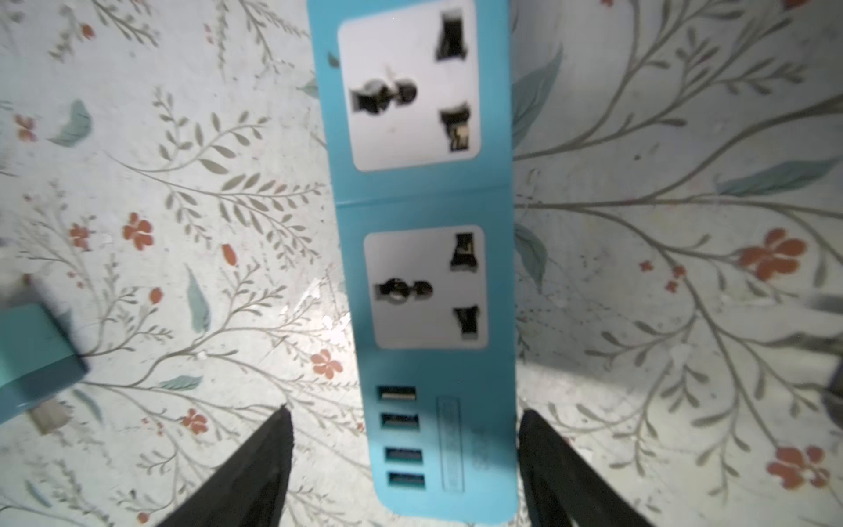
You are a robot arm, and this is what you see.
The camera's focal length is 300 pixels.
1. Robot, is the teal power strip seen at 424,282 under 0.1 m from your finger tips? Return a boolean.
true
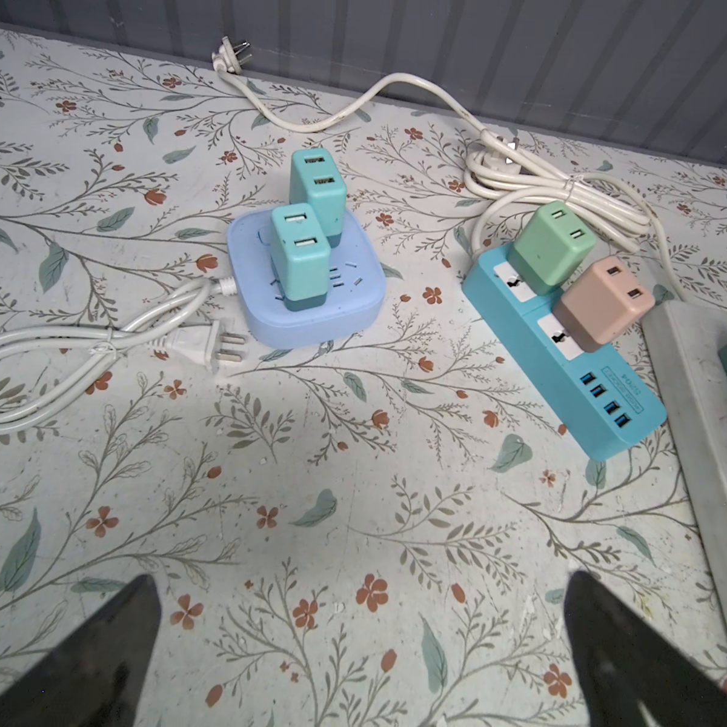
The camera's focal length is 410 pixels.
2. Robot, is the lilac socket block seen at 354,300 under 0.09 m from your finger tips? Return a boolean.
false
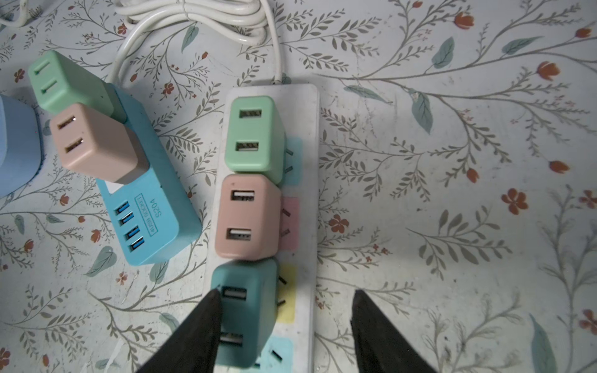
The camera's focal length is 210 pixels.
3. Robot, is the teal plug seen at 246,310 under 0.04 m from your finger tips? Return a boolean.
true
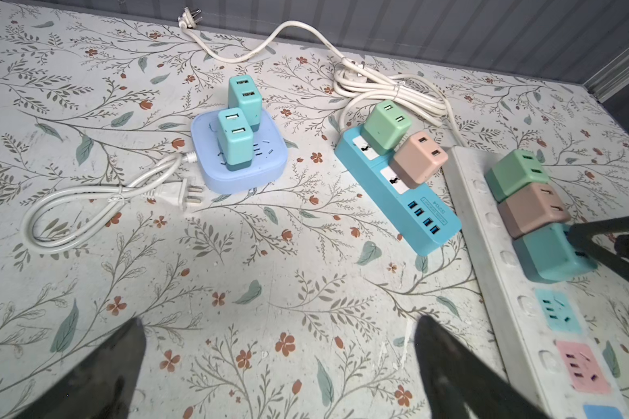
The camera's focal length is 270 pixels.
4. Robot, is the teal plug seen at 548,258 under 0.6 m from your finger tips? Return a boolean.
true
